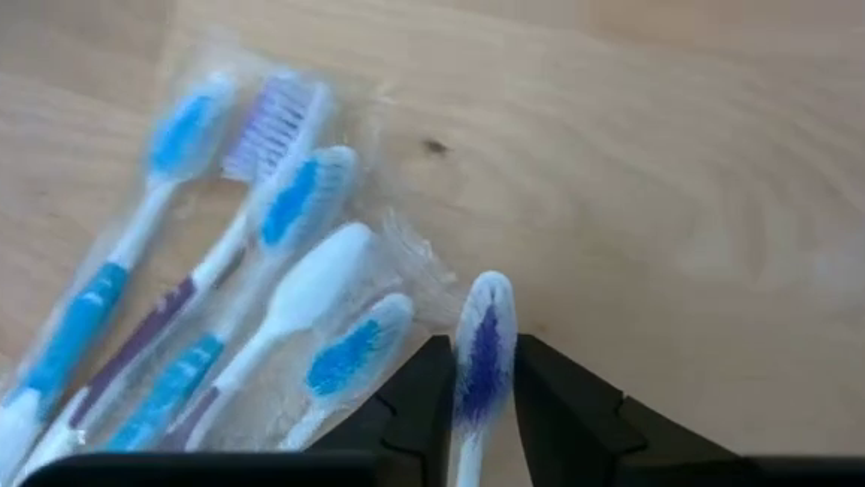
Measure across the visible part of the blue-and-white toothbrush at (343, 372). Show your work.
Real size ≈ 1.4 cm
Edge pixels: (322, 350), (361, 392)
Size in the image = √((361 − 322)² + (392 − 350)²) = 57 px
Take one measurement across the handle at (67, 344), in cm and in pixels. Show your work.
Real size ≈ 4.9 cm
Edge pixels: (38, 391), (119, 266)
Size in the image = √((119 − 38)² + (391 − 266)²) = 149 px
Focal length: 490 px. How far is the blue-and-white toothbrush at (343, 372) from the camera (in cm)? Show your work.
Depth = focal length × real size ÷ size in the image = 490 × 1.4 ÷ 57 = 12.0 cm
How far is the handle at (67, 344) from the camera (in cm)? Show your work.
Depth = focal length × real size ÷ size in the image = 490 × 4.9 ÷ 149 = 16.1 cm
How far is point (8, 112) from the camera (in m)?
0.17
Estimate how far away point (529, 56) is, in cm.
11.5
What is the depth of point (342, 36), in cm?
12.9
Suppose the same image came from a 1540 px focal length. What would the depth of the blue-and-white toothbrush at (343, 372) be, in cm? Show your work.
Depth = focal length × real size ÷ size in the image = 1540 × 1.4 ÷ 57 = 37.8 cm
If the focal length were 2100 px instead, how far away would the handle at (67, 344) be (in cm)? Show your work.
Depth = focal length × real size ÷ size in the image = 2100 × 4.9 ÷ 149 = 69.1 cm
